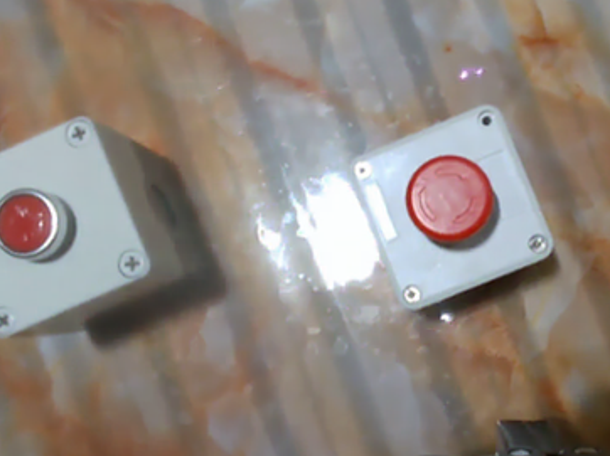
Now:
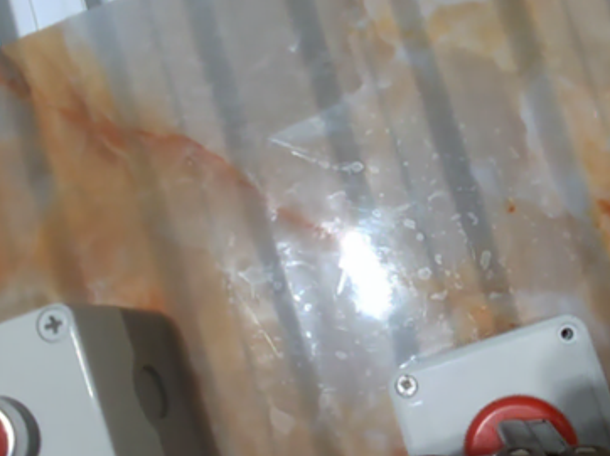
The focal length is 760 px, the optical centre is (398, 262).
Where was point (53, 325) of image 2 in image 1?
[78, 134]
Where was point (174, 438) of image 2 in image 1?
[181, 243]
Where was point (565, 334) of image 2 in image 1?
[485, 121]
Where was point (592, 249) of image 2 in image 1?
[515, 77]
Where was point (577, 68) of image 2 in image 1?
out of view
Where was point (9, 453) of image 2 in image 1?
[53, 229]
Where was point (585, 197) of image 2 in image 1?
[508, 34]
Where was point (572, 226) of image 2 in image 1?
[498, 59]
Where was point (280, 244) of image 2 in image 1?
[257, 92]
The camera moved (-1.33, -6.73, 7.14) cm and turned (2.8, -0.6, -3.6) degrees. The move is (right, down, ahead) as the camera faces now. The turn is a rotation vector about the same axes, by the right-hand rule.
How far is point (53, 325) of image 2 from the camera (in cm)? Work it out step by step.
Match in image 1: (78, 134)
Lens distortion: small
With the camera's turn undone = (78, 134) rotated by (-2.8, 0.6, 3.6) degrees = (97, 153)
Parallax in y = 153 - 325 = -172 px
Pixels from centre = 153 - 262 = -109 px
Depth = (focal length * move down - pixels from centre * move ahead) / parallax = (760 * (-6.73) - (-109) * 7.14) / (-172) = (-5114.8 - (-778.26)) / (-172) = -4336.54 / (-172) = 25.2 cm
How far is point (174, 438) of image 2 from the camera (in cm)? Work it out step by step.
Match in image 1: (181, 243)
Lens distortion: small
With the camera's turn undone = (181, 243) rotated by (-2.8, 0.6, 3.6) degrees = (190, 267)
Parallax in y = 267 - 438 = -171 px
Pixels from centre = 267 - 262 = 5 px
Depth = (focal length * move down - pixels from centre * move ahead) / parallax = (760 * (-6.73) - 5 * 7.14) / (-171) = (-5114.8 - 35.7) / (-171) = -5150.5 / (-171) = 30.1 cm
